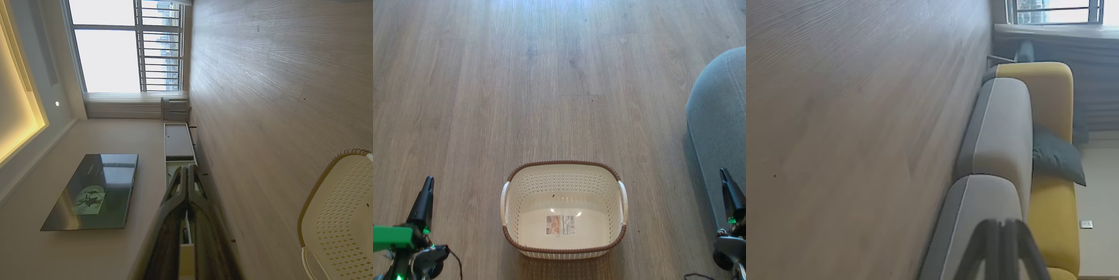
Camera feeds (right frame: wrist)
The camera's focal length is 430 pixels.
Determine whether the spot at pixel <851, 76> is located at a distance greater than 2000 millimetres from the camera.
No.
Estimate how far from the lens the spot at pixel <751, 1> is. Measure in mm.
819
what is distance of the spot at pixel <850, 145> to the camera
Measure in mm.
1137
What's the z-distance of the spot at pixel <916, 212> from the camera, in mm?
1585
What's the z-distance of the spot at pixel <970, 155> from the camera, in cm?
208
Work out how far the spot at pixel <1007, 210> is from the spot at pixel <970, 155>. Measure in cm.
42
